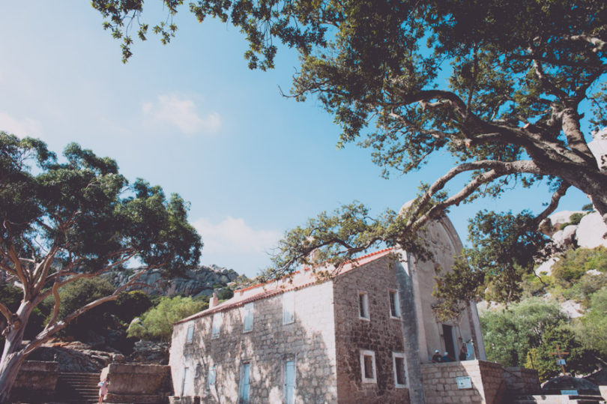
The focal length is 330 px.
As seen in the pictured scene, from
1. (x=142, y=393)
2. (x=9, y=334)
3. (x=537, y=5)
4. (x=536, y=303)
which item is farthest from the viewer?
(x=536, y=303)

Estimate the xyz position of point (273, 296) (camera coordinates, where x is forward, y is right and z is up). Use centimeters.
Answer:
(1816, -168, -521)

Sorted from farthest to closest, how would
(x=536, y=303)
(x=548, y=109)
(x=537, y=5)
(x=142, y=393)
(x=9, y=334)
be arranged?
(x=536, y=303), (x=142, y=393), (x=9, y=334), (x=548, y=109), (x=537, y=5)

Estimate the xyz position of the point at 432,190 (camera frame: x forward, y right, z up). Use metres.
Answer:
(9.27, 3.62, 0.34)

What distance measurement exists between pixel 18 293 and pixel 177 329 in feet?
60.0

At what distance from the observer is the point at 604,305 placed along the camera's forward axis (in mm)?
31438

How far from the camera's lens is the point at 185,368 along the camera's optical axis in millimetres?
22297

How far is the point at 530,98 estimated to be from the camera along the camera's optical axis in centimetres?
1015

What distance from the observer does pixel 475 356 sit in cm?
1888

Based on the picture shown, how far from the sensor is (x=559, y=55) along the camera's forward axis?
909cm

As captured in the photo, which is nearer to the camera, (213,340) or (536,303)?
(213,340)

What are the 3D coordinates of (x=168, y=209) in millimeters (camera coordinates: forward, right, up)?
(20547, -8404, -468)

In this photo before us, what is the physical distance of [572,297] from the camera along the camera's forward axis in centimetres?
4238

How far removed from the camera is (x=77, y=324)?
32.9 metres

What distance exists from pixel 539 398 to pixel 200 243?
18485mm

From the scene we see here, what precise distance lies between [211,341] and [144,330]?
1745cm

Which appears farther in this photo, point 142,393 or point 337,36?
point 142,393

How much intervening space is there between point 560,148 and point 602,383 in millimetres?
24996

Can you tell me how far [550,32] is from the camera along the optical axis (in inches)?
329

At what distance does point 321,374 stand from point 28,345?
13395 mm

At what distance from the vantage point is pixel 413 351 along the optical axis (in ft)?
53.3

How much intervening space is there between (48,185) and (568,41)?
20458 millimetres

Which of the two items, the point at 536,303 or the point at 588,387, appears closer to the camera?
the point at 588,387
